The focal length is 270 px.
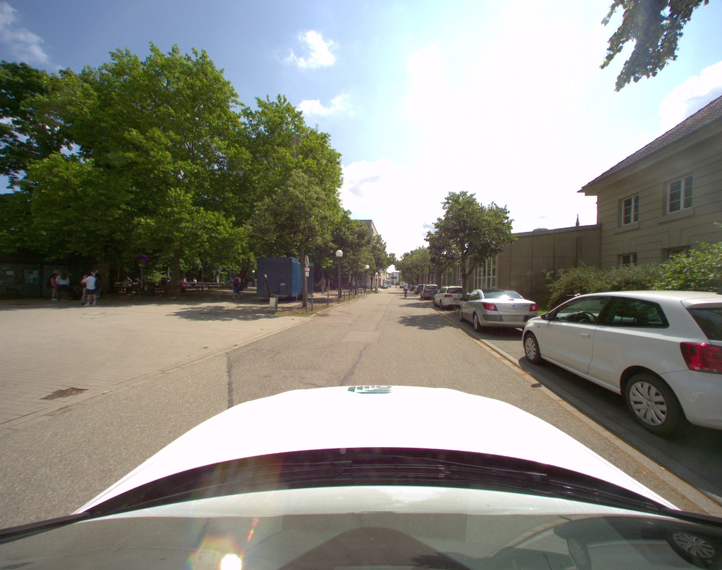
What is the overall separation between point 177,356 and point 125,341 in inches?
91.1

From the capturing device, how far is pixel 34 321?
8826 mm

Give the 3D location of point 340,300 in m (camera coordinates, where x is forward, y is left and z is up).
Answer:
(22.53, 2.16, -1.40)

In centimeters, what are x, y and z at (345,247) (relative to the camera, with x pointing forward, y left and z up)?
(2184, 164, 284)

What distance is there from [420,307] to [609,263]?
1138cm

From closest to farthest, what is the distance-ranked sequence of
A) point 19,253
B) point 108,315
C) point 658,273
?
1. point 658,273
2. point 108,315
3. point 19,253

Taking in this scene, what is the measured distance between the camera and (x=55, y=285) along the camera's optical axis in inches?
651

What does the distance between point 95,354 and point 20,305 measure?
14238 millimetres

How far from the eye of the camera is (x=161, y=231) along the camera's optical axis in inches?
587

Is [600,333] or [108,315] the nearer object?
[600,333]

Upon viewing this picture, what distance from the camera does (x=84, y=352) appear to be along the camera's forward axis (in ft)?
18.8

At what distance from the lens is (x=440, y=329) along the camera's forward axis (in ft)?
30.8

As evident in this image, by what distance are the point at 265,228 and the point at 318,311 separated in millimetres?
4946

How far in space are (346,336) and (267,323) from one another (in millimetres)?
4027

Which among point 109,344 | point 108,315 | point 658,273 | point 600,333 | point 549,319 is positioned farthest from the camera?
point 108,315

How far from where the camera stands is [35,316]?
31.8 ft

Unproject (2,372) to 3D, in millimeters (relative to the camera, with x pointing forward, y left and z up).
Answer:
(4363, 5880, -1425)

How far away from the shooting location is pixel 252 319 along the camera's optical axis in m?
11.4

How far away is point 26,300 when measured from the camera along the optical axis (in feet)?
52.5

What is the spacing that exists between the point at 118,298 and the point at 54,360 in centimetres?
1751

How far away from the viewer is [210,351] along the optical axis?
6.16 metres

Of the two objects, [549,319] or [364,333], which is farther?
[364,333]

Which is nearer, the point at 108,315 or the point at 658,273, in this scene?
the point at 658,273
